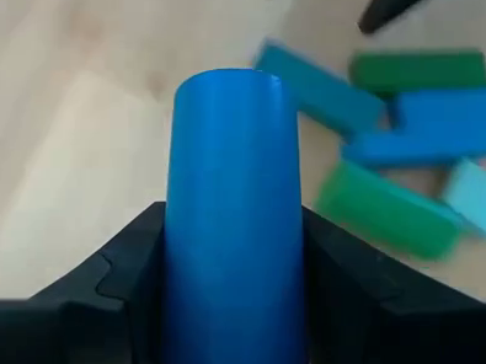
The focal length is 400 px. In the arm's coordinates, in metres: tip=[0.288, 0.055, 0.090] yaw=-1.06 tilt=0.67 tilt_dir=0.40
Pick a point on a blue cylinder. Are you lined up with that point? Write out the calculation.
Blue cylinder: pixel (234, 330)
Going straight down, the gripper lands at: (223, 227)
Offset right in the image ≈ -0.004 m
Offset up in the image ≈ -0.023 m
Image right, in the arm's axes = (cos(yaw), sin(yaw)) = (cos(-1.06), sin(-1.06)) = (0.489, -0.872)
Image up, in the arm's axes = (-sin(yaw), cos(yaw)) = (0.872, 0.489)
Move = offset right × image right + offset up × image up = -0.004 × (0.489, -0.872) + (-0.023) × (0.872, 0.489) = (-0.022, -0.008) m
Goal = tip + move = (0.288, 0.055) + (-0.022, -0.008) = (0.266, 0.047) m
Length of the move = √((-0.022)² + (-0.008)²) = 0.023 m
Lined up (within 0.02 m)? 0.023 ≥ 0.02, so no
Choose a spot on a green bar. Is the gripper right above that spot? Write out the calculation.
Green bar: pixel (395, 217)
Going straight down, the gripper lands at: (223, 227)
Offset right in the image ≈ 0.095 m
Offset up in the image ≈ 0.016 m
Image right, in the arm's axes = (cos(yaw), sin(yaw)) = (cos(-1.06), sin(-1.06)) = (0.489, -0.872)
Image up, in the arm's axes = (-sin(yaw), cos(yaw)) = (0.872, 0.489)
Move = offset right × image right + offset up × image up = 0.095 × (0.489, -0.872) + 0.016 × (0.872, 0.489) = (0.060, -0.075) m
Goal = tip + move = (0.288, 0.055) + (0.060, -0.075) = (0.348, -0.020) m
Length of the move = √(0.060² + (-0.075)²) = 0.096 m
Lined up (within 0.02 m)? 0.096 ≥ 0.02, so no
